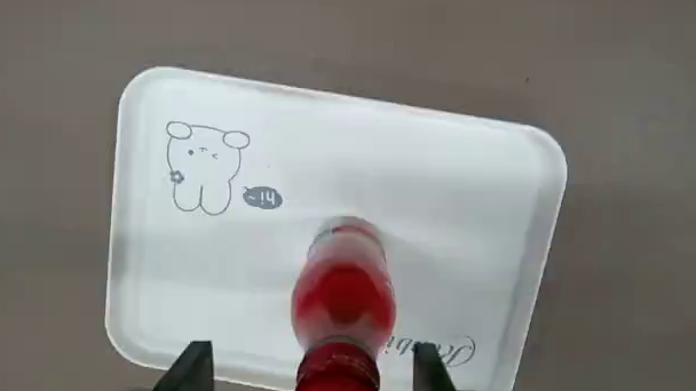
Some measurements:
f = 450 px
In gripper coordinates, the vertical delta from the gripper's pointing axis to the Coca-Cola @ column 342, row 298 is 1.0 centimeters up.
